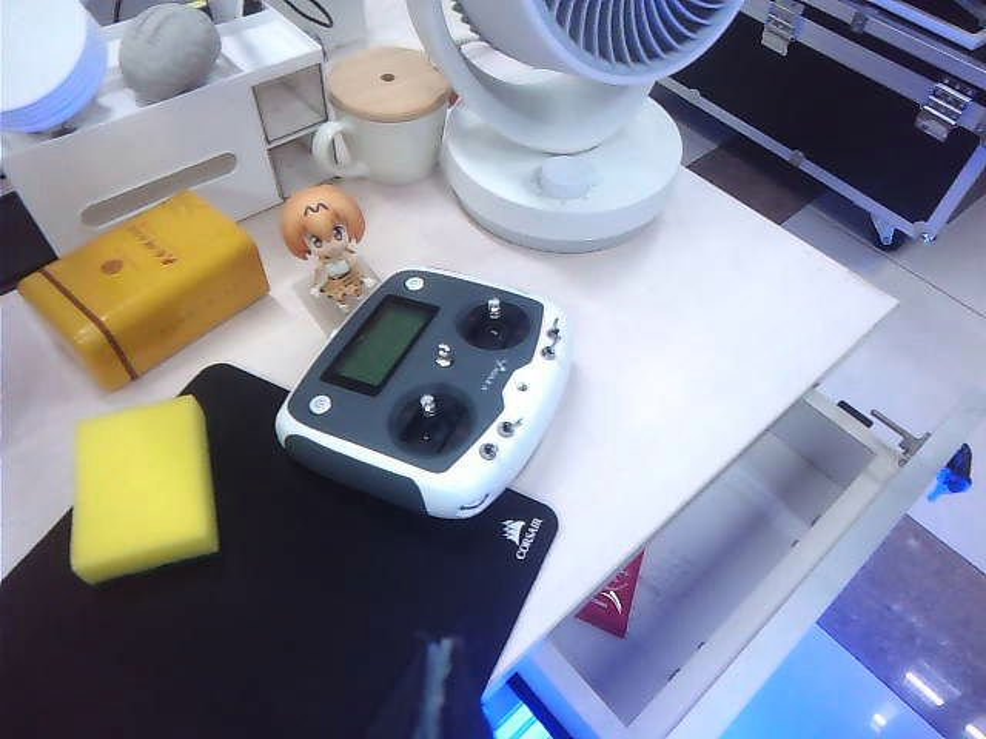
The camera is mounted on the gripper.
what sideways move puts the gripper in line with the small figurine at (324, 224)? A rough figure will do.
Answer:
left by 117 millimeters
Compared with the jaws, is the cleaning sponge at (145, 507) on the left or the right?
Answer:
left
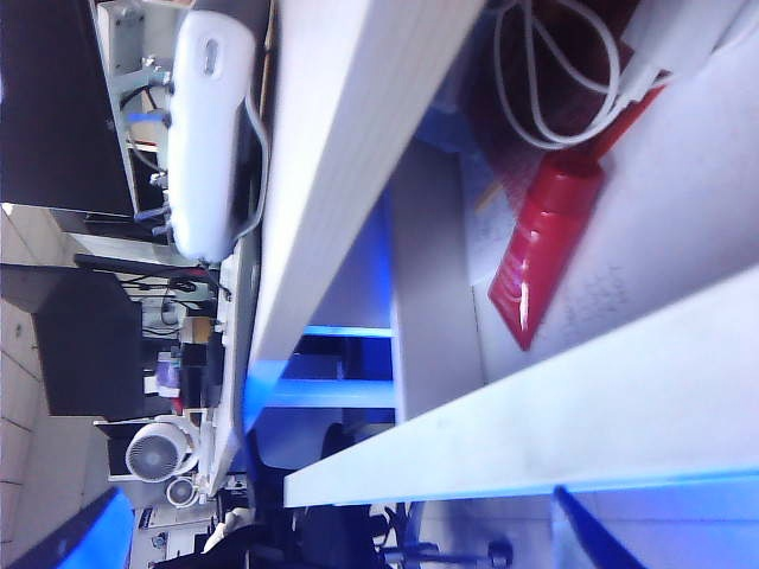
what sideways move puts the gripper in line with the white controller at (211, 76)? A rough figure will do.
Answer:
left by 92 millimeters
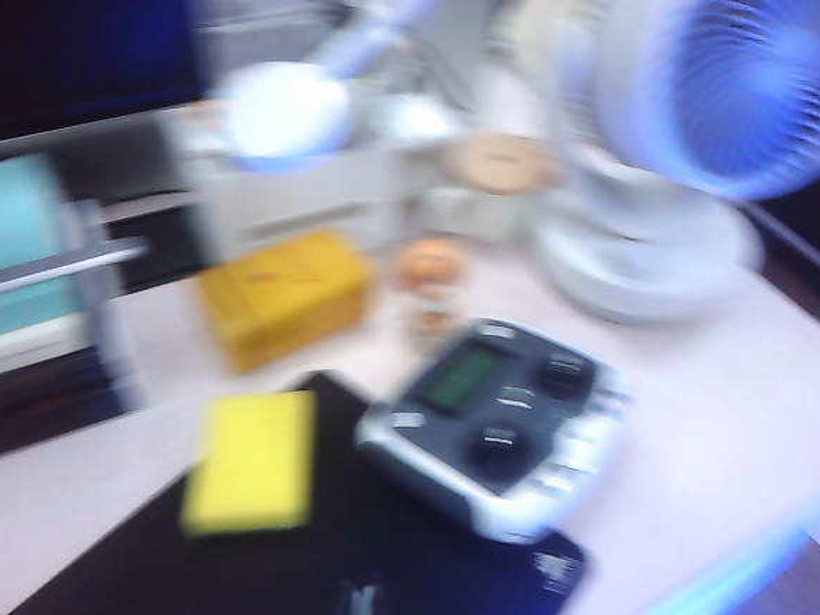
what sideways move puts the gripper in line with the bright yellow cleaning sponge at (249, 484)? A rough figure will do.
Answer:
left by 112 millimeters
